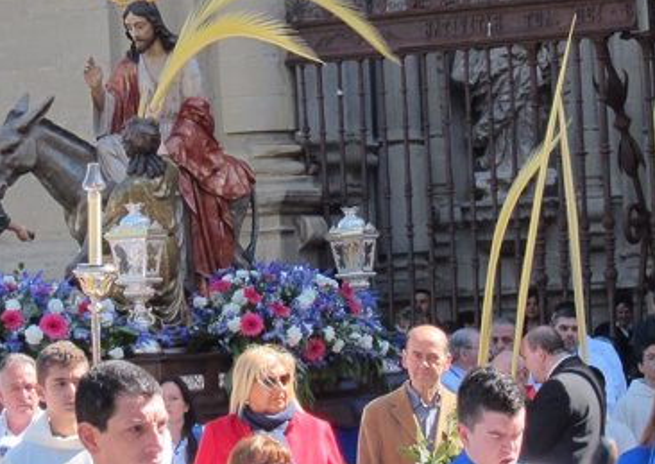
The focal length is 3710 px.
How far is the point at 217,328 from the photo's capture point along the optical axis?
17.6m

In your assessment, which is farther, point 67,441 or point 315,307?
point 315,307

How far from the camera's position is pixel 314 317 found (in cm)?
1781

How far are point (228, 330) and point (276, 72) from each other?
8180mm

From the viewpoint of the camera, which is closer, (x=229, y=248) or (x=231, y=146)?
(x=229, y=248)

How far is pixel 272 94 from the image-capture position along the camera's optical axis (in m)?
25.5

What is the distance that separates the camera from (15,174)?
65.2 feet

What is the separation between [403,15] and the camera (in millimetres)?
23830

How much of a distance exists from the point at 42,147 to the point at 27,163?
0.38ft

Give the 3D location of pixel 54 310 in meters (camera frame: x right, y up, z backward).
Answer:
(-1.30, -0.38, -17.76)

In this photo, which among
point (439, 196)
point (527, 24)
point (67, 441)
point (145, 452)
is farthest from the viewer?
point (439, 196)

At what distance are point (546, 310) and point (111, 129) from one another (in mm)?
4958

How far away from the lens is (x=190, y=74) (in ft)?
64.9

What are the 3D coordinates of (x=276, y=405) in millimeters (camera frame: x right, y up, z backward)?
(-162, -550, -11791)

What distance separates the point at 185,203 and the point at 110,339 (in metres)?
1.66

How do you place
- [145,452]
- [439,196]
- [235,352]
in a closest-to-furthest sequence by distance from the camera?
[145,452], [235,352], [439,196]

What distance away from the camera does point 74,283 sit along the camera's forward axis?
59.7 feet

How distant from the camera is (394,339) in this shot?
20.0m

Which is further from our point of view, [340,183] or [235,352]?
[340,183]

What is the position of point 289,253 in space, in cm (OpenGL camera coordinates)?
(-26, -15, -2518)

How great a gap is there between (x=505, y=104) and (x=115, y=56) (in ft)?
16.0

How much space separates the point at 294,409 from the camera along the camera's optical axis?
1195 centimetres

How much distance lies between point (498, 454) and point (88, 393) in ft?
5.56
